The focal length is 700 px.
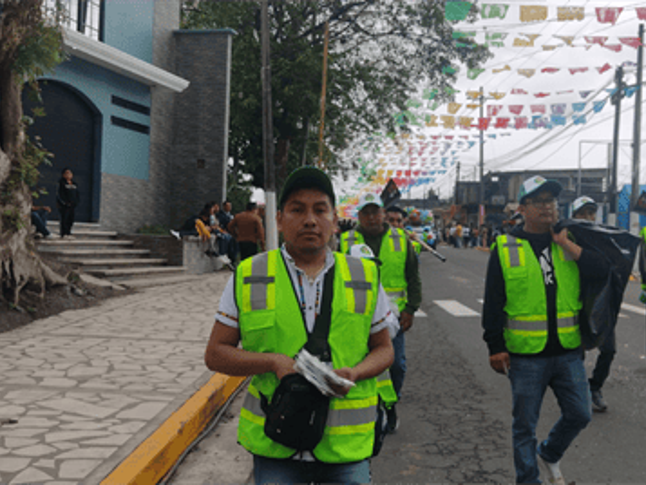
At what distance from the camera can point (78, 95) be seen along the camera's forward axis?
17202 mm

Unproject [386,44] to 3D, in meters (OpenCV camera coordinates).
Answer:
(2.51, -7.81, 27.33)

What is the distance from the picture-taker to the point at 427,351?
28.1 feet

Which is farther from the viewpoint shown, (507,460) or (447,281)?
(447,281)

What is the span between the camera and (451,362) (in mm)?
7870

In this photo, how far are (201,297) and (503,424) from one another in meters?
7.98

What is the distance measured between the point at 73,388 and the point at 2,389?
532 millimetres

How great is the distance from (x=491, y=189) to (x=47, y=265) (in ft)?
214

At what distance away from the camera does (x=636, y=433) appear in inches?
200

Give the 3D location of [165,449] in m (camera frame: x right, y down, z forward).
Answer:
(-0.96, 1.27, 4.32)

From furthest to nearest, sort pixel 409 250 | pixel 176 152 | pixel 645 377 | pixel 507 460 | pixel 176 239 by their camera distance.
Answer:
pixel 176 152 → pixel 176 239 → pixel 645 377 → pixel 409 250 → pixel 507 460

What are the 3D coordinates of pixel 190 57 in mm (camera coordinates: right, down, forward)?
(-4004, -5648, 21434)

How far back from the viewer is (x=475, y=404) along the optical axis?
602cm

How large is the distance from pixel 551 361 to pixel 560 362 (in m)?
0.05

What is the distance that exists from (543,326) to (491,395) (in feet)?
9.17

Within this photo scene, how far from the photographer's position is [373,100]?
27322 millimetres

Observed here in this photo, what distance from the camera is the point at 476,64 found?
26.7m

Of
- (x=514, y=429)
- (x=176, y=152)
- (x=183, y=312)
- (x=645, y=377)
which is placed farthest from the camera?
(x=176, y=152)

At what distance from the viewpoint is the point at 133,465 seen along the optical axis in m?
3.99

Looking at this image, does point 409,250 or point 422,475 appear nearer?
point 422,475

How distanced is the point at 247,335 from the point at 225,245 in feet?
53.0

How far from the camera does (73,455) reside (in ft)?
13.9

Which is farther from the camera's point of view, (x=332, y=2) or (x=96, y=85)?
(x=332, y=2)
